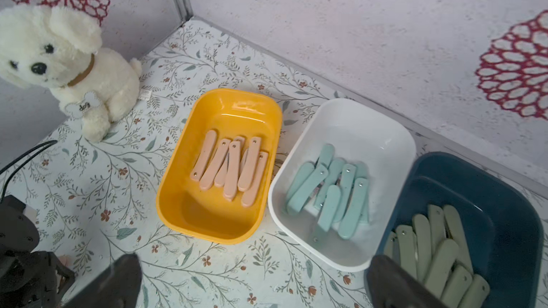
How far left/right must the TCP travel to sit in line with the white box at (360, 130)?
Centering the tool tip on the white box at (360, 130) calls for a sideways translation of 19.8 cm to the right.
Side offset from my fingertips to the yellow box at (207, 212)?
I need to move sideways to line up with the yellow box at (207, 212), and the move is 8.3 cm to the left.
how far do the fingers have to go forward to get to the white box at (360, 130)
The forward distance from the fingertips along the gripper's axis to the white box at (360, 130) is 35.1 cm.
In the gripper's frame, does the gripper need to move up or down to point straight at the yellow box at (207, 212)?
In the gripper frame, the vertical direction toward the yellow box at (207, 212) is down.
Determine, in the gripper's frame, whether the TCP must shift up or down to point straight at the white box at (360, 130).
In the gripper's frame, pointing straight at the white box at (360, 130) requires the gripper to move down.
